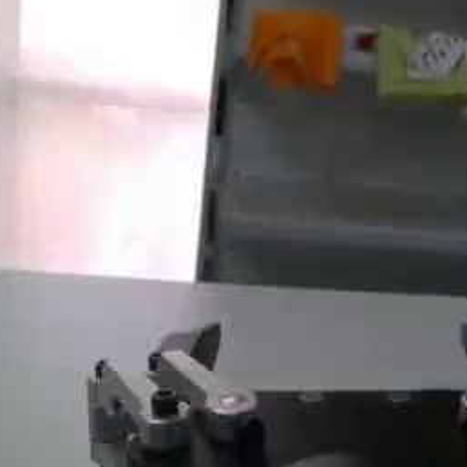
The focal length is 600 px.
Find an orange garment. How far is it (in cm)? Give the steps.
Location: (295, 40)
Edge pixels: (250, 46), (341, 50)
Apparent size = √((341 - 250)² + (50 - 46)²) = 91 px
Actual size ≈ 17.7 cm
Distance from the camera = focal length · actual size / apparent size = 600 · 17.7 / 91 = 116.7 cm
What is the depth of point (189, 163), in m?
1.783
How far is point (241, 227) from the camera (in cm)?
121.4
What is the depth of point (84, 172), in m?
1.760
